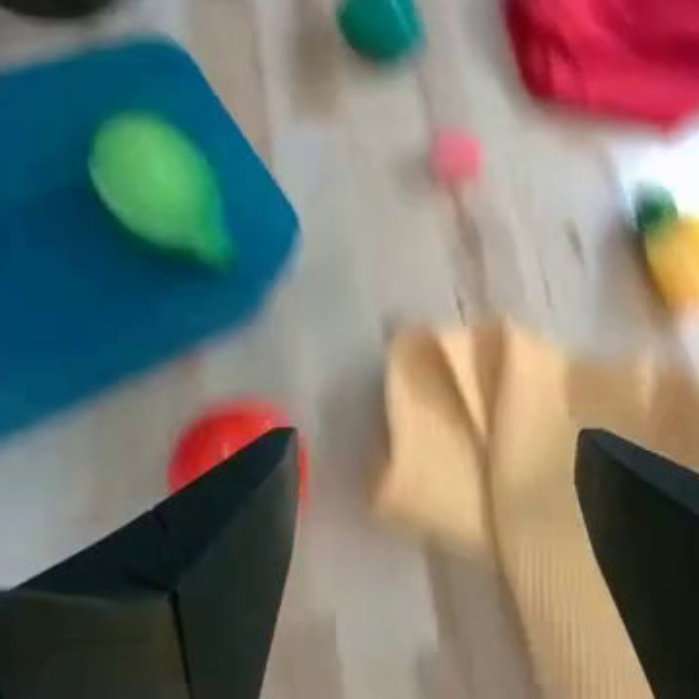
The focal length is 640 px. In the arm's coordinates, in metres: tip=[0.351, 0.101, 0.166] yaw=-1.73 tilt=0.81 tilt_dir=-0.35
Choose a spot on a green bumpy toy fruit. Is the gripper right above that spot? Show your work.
Green bumpy toy fruit: pixel (154, 177)
Where the gripper would land: (334, 566)
Offset right in the image ≈ -0.090 m
Offset up in the image ≈ 0.151 m
Image right, in the arm's axes = (cos(yaw), sin(yaw)) = (cos(-1.73), sin(-1.73)) = (-0.159, -0.987)
Image up, in the arm's axes = (-sin(yaw), cos(yaw)) = (0.987, -0.159)
Move = offset right × image right + offset up × image up = -0.090 × (-0.159, -0.987) + 0.151 × (0.987, -0.159) = (0.163, 0.065) m
New position = tip + move = (0.351, 0.101) + (0.163, 0.065) = (0.514, 0.166) m
Length of the move = √(0.163² + 0.065²) = 0.175 m
Lined up (within 0.02 m)? 0.175 ≥ 0.02, so no
